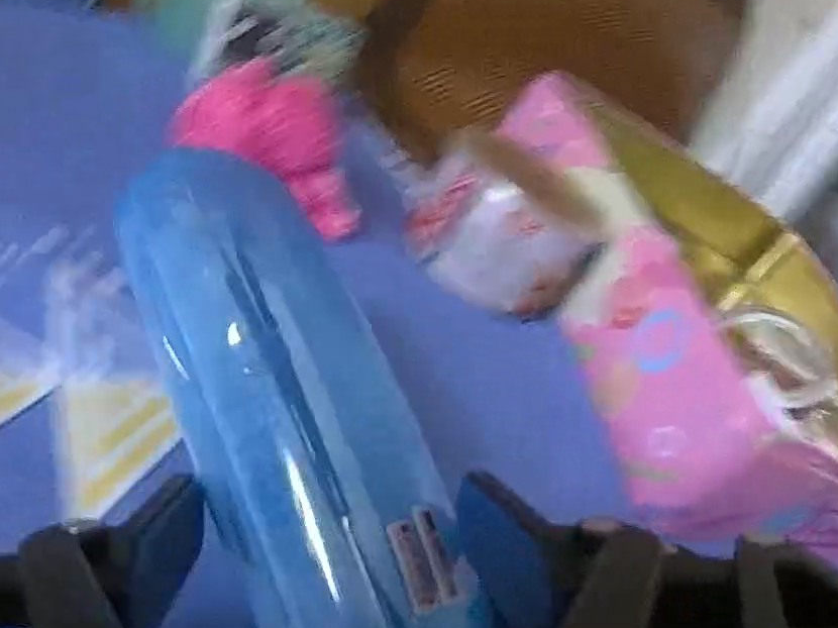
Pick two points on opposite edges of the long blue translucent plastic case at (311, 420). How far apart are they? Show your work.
Actual size ~ 4.8 cm
Endpoints: (194, 467), (399, 386)
Size in pixels = sqrt((399 - 194)**2 + (467 - 386)**2) = 220 px
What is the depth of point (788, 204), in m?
0.706
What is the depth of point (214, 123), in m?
0.277
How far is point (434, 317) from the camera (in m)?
0.311
